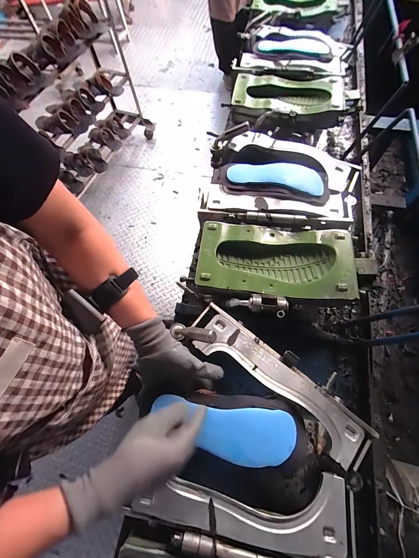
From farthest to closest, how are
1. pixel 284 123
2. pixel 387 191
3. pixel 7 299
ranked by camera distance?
pixel 387 191, pixel 284 123, pixel 7 299

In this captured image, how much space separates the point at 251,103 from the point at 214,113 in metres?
1.40

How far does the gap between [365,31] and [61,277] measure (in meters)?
1.46

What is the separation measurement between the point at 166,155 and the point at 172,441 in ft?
6.17

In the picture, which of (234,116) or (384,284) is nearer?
(234,116)

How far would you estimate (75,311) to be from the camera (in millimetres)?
368

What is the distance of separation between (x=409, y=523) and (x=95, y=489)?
2.701 ft

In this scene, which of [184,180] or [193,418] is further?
[184,180]

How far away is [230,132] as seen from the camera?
683mm

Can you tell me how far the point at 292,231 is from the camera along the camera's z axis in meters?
0.59

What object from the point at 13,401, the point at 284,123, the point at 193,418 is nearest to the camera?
the point at 13,401

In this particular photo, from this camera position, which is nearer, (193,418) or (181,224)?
(193,418)

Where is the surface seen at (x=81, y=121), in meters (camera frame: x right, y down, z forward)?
(-0.731, -0.899, 1.407)

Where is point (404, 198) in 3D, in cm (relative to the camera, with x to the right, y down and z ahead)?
(111.8, -46.3, 141.4)

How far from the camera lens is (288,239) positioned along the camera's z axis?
585mm

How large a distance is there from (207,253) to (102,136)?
1.62 m

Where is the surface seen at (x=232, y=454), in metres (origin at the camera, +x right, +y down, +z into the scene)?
(0.035, 0.274, 0.385)

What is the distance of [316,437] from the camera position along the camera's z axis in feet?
1.80

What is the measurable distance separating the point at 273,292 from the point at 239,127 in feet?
1.51

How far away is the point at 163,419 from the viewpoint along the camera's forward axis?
0.34 meters

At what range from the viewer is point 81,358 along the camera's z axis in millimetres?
342

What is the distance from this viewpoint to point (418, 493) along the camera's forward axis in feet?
2.28

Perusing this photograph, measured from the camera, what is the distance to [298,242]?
0.58 m
